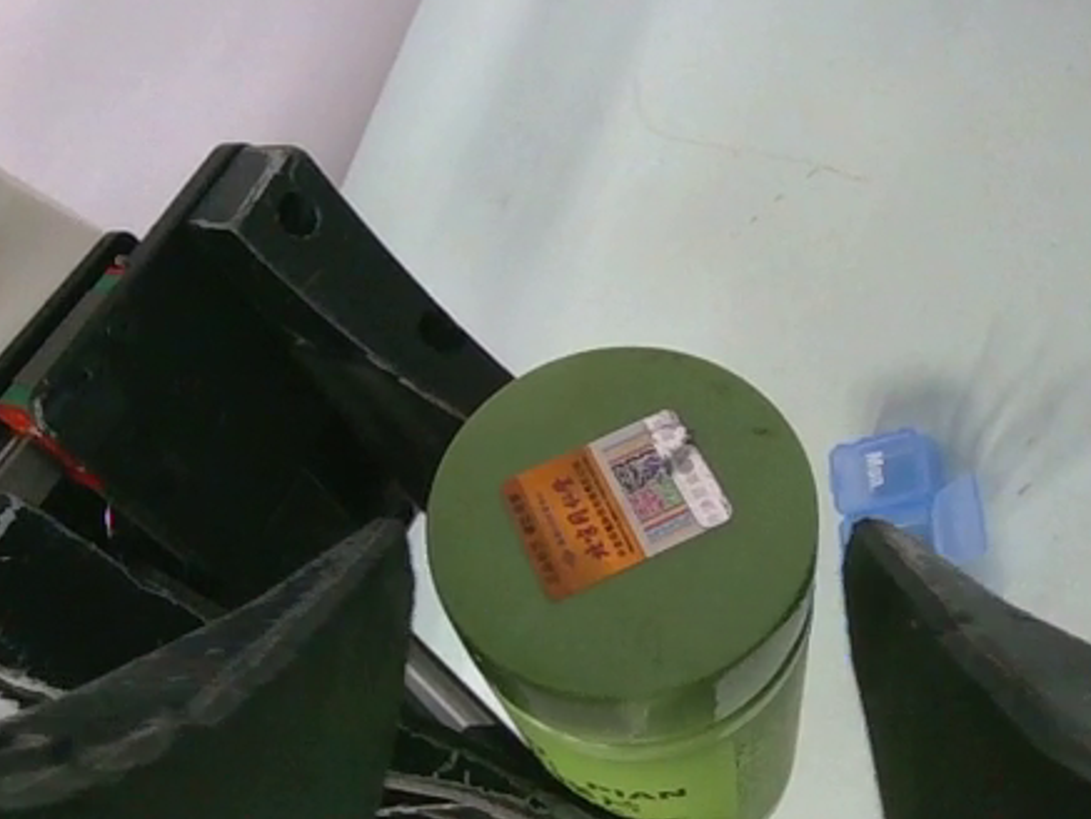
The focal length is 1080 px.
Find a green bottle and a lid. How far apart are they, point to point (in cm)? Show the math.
Green bottle: at (620, 515), depth ≈ 13.2 cm
Lid: at (650, 627), depth ≈ 12.4 cm
Difference across the image ≈ 1.3 cm
Depth difference = 13.2 − 12.4 = 0.8 cm
Distance = √(difference across the image² + depth difference²) = √(1.3² + 0.8²) = 1.5 cm
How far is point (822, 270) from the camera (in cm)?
47.4
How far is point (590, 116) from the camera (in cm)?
59.2
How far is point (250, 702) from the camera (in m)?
0.087
